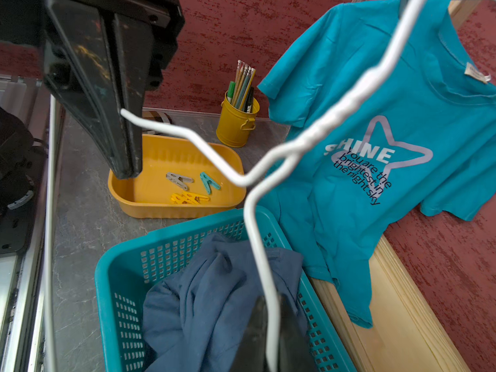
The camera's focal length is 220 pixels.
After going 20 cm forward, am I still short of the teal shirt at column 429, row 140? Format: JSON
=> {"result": true}
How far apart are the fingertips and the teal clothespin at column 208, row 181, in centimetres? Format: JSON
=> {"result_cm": 44.3}
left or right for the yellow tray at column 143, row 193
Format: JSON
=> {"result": "left"}
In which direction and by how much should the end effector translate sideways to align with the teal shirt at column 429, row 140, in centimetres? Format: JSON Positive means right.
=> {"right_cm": 28.5}
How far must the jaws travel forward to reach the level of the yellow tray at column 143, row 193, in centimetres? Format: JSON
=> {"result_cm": 32.3}
